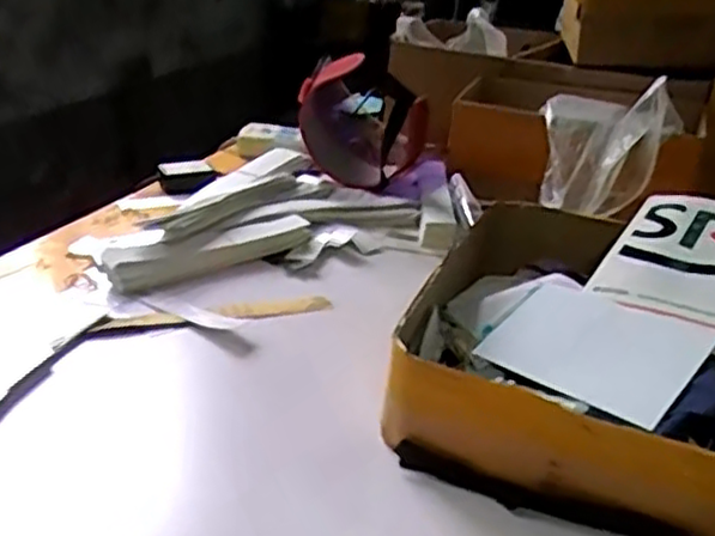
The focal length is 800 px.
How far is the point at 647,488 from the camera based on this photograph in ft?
1.80

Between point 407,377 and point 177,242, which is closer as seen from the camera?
point 407,377

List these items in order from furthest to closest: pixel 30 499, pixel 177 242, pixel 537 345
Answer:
pixel 177 242 → pixel 537 345 → pixel 30 499

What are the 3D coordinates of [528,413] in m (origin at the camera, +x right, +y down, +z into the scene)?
(0.119, 0.101, 0.559)

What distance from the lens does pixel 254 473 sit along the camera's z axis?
67.4 cm

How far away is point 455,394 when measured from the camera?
0.58 m

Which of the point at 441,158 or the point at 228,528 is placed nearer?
the point at 228,528

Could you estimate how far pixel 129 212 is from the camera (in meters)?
1.00

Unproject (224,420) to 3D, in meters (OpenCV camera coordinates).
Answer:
(-0.115, 0.132, 0.696)

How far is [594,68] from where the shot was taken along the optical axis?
3.813 ft

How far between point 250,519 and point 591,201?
543 mm

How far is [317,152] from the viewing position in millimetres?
1073

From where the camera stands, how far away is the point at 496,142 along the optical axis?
1019mm

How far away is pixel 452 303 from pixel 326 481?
0.21 metres

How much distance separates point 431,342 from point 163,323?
26.0cm

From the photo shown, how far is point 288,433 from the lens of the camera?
27.15 inches

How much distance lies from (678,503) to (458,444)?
0.15 meters

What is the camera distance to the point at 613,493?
0.56 meters

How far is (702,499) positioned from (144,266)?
1.816ft

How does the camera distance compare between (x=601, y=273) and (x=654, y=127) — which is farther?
(x=654, y=127)

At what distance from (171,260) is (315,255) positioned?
0.524 feet

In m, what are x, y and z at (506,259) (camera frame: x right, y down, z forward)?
(0.163, -0.010, 0.883)

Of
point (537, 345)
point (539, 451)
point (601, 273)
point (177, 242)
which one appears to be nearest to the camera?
point (539, 451)
